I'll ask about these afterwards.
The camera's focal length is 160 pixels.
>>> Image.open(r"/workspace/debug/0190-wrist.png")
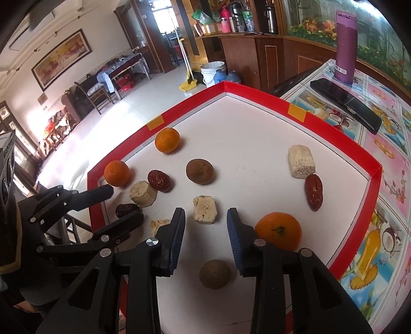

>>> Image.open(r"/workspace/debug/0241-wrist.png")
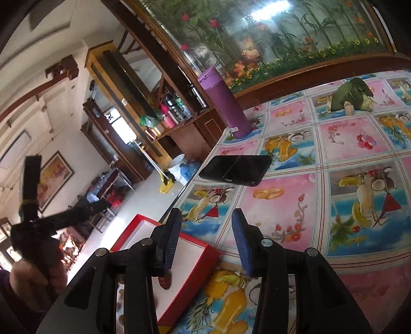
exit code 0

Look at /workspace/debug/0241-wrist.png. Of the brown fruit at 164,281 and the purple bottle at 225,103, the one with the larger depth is the purple bottle.
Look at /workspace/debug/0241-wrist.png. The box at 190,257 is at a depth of 206 mm.
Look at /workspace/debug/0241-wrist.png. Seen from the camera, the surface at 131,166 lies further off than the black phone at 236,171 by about 3260 mm.
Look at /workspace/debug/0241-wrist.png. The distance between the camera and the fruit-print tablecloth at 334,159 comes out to 190 mm.
